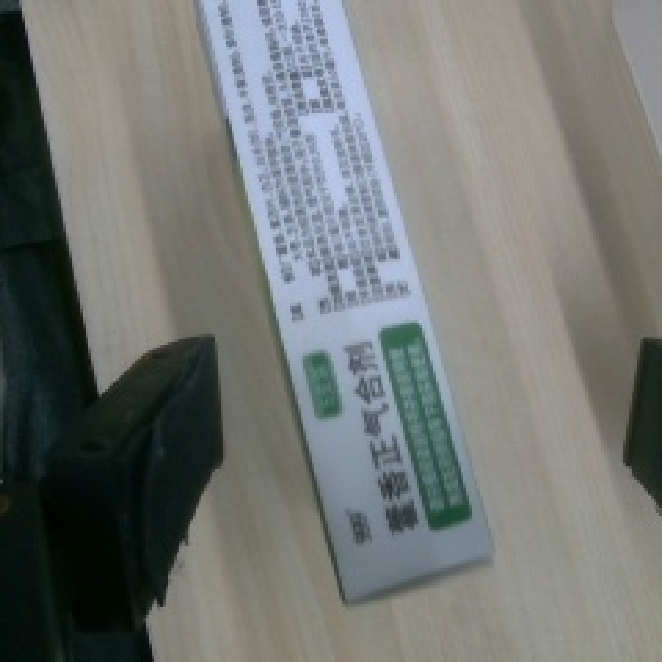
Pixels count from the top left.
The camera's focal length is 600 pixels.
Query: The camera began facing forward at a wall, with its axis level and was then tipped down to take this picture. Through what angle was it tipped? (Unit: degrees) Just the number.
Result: 81
